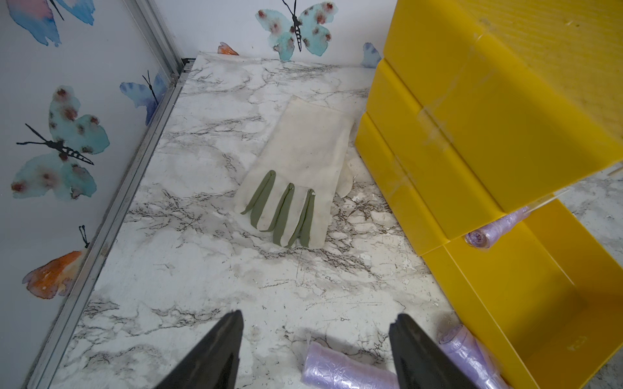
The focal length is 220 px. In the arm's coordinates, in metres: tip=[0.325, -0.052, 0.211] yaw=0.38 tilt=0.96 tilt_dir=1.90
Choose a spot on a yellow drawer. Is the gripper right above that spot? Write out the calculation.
Yellow drawer: at (461, 204)
Where the gripper would land: (303, 322)
Offset right in the image ≈ 0.146 m
Offset up in the image ≈ 0.093 m
Image right, in the arm's axes = (cos(yaw), sin(yaw)) = (cos(0.38), sin(0.38)) = (0.929, 0.371)
Image up, in the arm's axes = (-sin(yaw), cos(yaw)) = (-0.371, 0.929)
Move = offset right × image right + offset up × image up = 0.146 × (0.929, 0.371) + 0.093 × (-0.371, 0.929) = (0.101, 0.141) m
New position = tip + move = (0.325, -0.052) + (0.101, 0.141) = (0.426, 0.089) m
Length of the move = √(0.101² + 0.141²) = 0.173 m
Lined up (within 0.02 m)? 0.173 ≥ 0.02, so no
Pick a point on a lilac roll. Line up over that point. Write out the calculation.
Lilac roll: at (329, 370)
Where the gripper would land: (303, 322)
Offset right in the image ≈ 0.028 m
Offset up in the image ≈ -0.043 m
Image right, in the arm's axes = (cos(yaw), sin(yaw)) = (cos(0.38), sin(0.38)) = (0.929, 0.371)
Image up, in the arm's axes = (-sin(yaw), cos(yaw)) = (-0.371, 0.929)
Move = offset right × image right + offset up × image up = 0.028 × (0.929, 0.371) + (-0.043) × (-0.371, 0.929) = (0.042, -0.030) m
New position = tip + move = (0.325, -0.052) + (0.042, -0.030) = (0.367, -0.082) m
Length of the move = √(0.042² + (-0.030)²) = 0.052 m
Already lined up (within 0.02 m)? 0.052 ≥ 0.02, so no
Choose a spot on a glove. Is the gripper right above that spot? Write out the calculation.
Glove: at (286, 191)
Where the gripper would land: (303, 322)
Offset right in the image ≈ -0.030 m
Offset up in the image ≈ 0.166 m
Image right, in the arm's axes = (cos(yaw), sin(yaw)) = (cos(0.38), sin(0.38)) = (0.929, 0.371)
Image up, in the arm's axes = (-sin(yaw), cos(yaw)) = (-0.371, 0.929)
Move = offset right × image right + offset up × image up = -0.030 × (0.929, 0.371) + 0.166 × (-0.371, 0.929) = (-0.089, 0.143) m
New position = tip + move = (0.325, -0.052) + (-0.089, 0.143) = (0.236, 0.091) m
Length of the move = √((-0.089)² + 0.143²) = 0.168 m
Lined up (within 0.02 m)? 0.168 ≥ 0.02, so no
